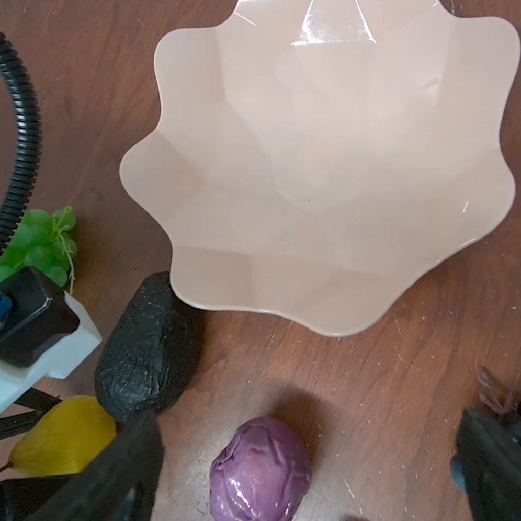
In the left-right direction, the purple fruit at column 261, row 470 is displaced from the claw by 23 mm to the left.
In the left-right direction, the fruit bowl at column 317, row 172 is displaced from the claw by 10 mm to the right.
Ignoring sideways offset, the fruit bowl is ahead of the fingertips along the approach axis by 201 mm.
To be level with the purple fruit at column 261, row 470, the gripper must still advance 53 mm.
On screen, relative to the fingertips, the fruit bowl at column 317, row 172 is higher.
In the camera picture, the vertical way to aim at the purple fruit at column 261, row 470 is down.
